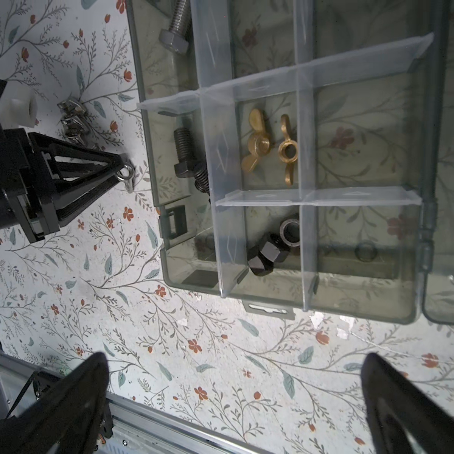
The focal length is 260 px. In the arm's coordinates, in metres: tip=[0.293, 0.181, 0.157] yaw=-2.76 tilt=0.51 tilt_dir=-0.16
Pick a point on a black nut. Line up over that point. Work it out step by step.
Black nut: at (262, 267)
Spot straight below the gripper: (306, 248)
Error right in the image: about -0.032 m
Error up in the image: about -0.012 m
Image right, in the arm's axes = (cos(yaw), sin(yaw)) = (cos(-2.76), sin(-2.76)) = (-0.928, -0.372)
Image up, in the arm's axes = (-sin(yaw), cos(yaw)) = (0.372, -0.928)
Move = error right * image right + error up * image up = -0.032 * (-0.928, -0.372) + (-0.012) * (0.372, -0.928) = (0.025, 0.023) m
New position = tip + move = (0.293, 0.181) + (0.025, 0.023) = (0.318, 0.204) m
Length of the move = sqrt(0.025^2 + 0.023^2) = 0.034 m
Lined up before moving (within 0.02 m)? 0.034 >= 0.02, so no
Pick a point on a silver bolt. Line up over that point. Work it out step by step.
Silver bolt: at (171, 38)
Spot straight below the gripper: (306, 248)
Error right in the image: about -0.110 m
Error up in the image: about 0.161 m
Image right, in the arm's axes = (cos(yaw), sin(yaw)) = (cos(-2.76), sin(-2.76)) = (-0.928, -0.372)
Image up, in the arm's axes = (-sin(yaw), cos(yaw)) = (0.372, -0.928)
Move = error right * image right + error up * image up = -0.110 * (-0.928, -0.372) + 0.161 * (0.372, -0.928) = (0.162, -0.108) m
New position = tip + move = (0.293, 0.181) + (0.162, -0.108) = (0.455, 0.073) m
Length of the move = sqrt(0.162^2 + (-0.108)^2) = 0.195 m
Lined up before moving (within 0.02 m)? 0.195 >= 0.02, so no
